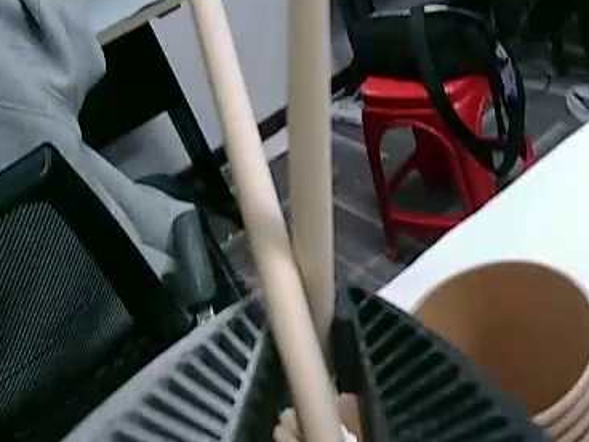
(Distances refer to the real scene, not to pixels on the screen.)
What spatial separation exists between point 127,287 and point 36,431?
168mm

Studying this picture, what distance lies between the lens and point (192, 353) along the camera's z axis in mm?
108

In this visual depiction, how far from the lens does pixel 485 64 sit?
1.547 meters

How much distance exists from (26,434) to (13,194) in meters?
0.258

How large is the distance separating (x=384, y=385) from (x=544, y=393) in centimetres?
21.8

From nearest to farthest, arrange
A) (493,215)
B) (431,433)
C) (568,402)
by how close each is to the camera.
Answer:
(431,433)
(568,402)
(493,215)

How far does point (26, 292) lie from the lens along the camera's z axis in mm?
668

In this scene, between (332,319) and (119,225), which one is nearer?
(332,319)

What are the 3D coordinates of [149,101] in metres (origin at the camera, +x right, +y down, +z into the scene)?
(-0.354, -0.292, 1.777)

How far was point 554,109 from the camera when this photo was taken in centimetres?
198.1

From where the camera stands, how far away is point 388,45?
156.8 centimetres

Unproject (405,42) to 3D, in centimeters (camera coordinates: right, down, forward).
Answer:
(23.9, -38.3, 152.5)

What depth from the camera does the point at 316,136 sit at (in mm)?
119

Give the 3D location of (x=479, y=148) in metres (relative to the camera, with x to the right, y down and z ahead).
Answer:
(0.384, -0.150, 1.483)

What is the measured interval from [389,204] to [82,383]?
3.379 feet

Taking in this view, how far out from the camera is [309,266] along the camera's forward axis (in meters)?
0.120

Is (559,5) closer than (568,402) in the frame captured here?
No

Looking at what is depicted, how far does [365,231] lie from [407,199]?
0.437 feet

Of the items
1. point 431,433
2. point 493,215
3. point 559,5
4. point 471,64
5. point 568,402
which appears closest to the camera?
point 431,433

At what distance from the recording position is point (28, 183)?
0.612m

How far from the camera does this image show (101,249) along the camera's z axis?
0.674 m

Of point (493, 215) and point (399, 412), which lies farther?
point (493, 215)

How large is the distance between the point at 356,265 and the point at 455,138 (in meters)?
0.421
